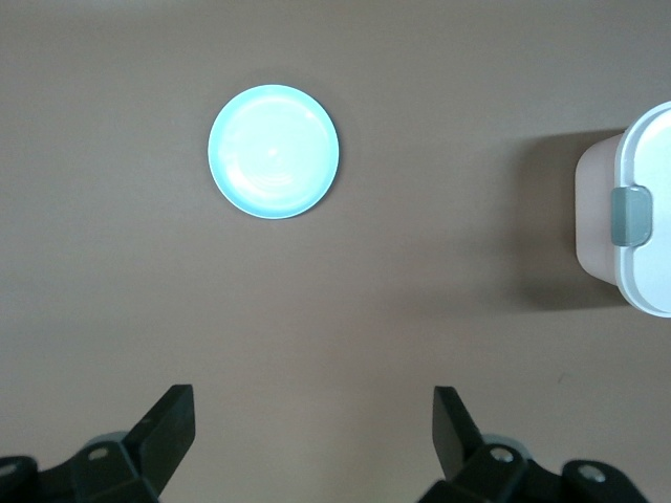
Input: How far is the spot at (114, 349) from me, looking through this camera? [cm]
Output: 63.3 centimetres
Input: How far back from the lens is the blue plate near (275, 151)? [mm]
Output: 585 millimetres
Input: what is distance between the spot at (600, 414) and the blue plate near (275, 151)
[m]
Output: 0.641 metres
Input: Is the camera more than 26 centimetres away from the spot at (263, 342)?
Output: yes
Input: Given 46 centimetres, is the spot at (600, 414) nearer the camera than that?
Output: no
